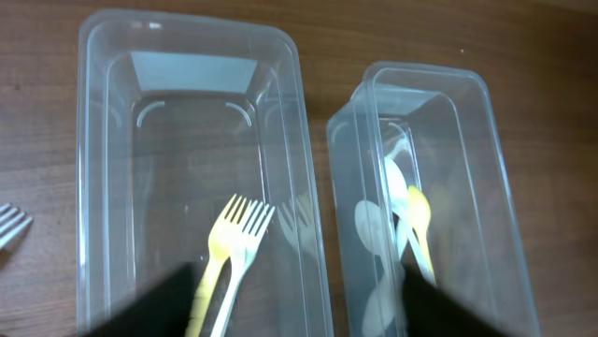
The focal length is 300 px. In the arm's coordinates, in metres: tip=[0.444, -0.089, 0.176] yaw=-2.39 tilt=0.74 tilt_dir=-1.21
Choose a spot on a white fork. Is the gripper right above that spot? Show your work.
White fork: at (244, 252)
Spot straight below the gripper: (228, 250)
Offset right in the picture ~ 0.013 m
Offset up in the picture ~ -0.002 m
Picture right, in the arm's axes = (cos(yaw), sin(yaw)) = (cos(-2.39), sin(-2.39)) = (-0.731, -0.683)
Picture up, in the arm's axes = (-sin(yaw), cos(yaw)) = (0.683, -0.731)
Move = offset right * picture right + offset up * picture up = 0.013 * (-0.731, -0.683) + (-0.002) * (0.683, -0.731) = (-0.011, -0.007) m
Target = tip + move = (0.444, -0.089) + (-0.011, -0.007) = (0.433, -0.096) m
Length of the move = sqrt((-0.011)**2 + (-0.007)**2) = 0.013 m
Lined up (within 0.02 m)? 0.013 < 0.02, so yes
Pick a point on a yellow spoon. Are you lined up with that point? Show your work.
Yellow spoon: at (420, 214)
Spot straight below the gripper: (228, 250)
Offset right in the picture ~ 0.201 m
Offset up in the picture ~ 0.037 m
Picture right, in the arm's axes = (cos(yaw), sin(yaw)) = (cos(-2.39), sin(-2.39)) = (-0.731, -0.683)
Picture up, in the arm's axes = (-sin(yaw), cos(yaw)) = (0.683, -0.731)
Move = offset right * picture right + offset up * picture up = 0.201 * (-0.731, -0.683) + 0.037 * (0.683, -0.731) = (-0.122, -0.164) m
Target = tip + move = (0.444, -0.089) + (-0.122, -0.164) = (0.322, -0.253) m
Length of the move = sqrt((-0.122)**2 + (-0.164)**2) = 0.204 m
Lined up (within 0.02 m)? 0.204 >= 0.02, so no
